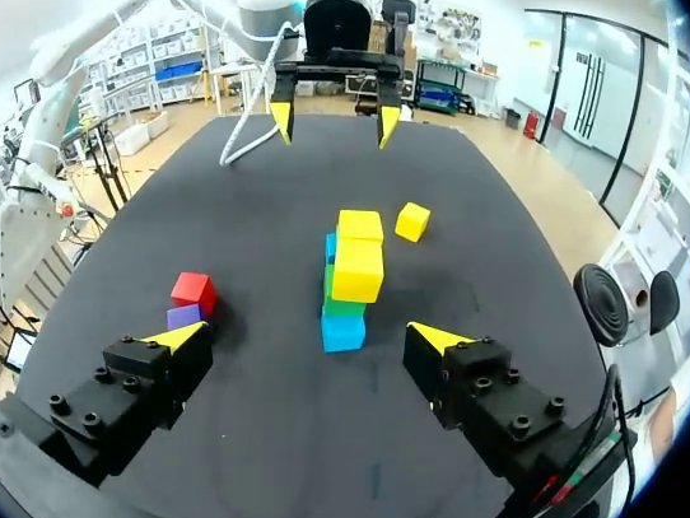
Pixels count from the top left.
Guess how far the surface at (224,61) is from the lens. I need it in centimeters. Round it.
The surface at (224,61) sits about 301 cm away.
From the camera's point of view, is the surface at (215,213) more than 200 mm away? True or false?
true
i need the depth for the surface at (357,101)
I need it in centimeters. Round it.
Its depth is about 331 cm.
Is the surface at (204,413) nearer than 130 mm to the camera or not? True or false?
false
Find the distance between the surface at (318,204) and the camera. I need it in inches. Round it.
Looks like 14 in.
